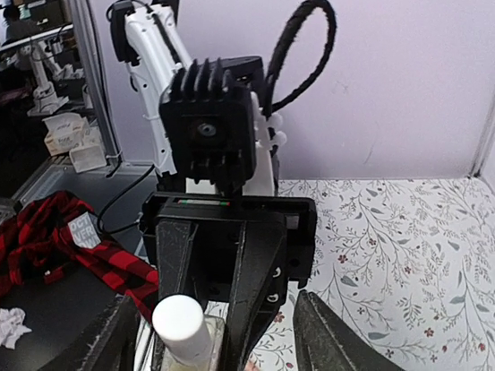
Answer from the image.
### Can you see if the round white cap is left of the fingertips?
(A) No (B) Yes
(B)

